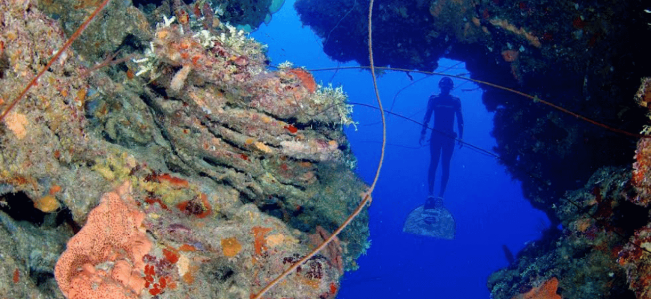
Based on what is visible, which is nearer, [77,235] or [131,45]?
[77,235]

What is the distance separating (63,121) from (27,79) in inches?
17.4

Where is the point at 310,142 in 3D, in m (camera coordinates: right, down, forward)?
(-0.20, -0.09, 4.26)

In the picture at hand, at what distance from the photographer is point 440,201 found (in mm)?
15188

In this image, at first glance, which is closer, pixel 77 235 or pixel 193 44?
pixel 77 235

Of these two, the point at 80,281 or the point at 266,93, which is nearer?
the point at 80,281

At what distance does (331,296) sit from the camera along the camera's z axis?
3721mm

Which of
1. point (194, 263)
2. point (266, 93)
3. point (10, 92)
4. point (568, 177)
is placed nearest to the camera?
point (10, 92)

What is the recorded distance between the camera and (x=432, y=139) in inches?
630

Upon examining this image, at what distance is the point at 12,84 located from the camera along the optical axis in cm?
244

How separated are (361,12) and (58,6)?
8.30 metres

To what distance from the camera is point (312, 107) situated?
14.1 feet

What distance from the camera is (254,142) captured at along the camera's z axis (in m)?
4.15

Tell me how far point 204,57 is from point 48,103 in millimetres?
1488

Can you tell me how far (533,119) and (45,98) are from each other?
9777 mm

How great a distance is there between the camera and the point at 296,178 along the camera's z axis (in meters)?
4.64

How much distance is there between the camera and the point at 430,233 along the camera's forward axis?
13.8 meters

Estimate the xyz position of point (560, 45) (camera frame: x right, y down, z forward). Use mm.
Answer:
(4522, -1999, 6285)

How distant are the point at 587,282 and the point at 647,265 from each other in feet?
5.92

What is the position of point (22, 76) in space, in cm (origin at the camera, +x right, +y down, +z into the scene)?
(-234, -56, 252)

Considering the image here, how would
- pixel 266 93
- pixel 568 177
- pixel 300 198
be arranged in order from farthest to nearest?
1. pixel 568 177
2. pixel 300 198
3. pixel 266 93

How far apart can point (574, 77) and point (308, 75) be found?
557 cm

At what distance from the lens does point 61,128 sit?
287cm
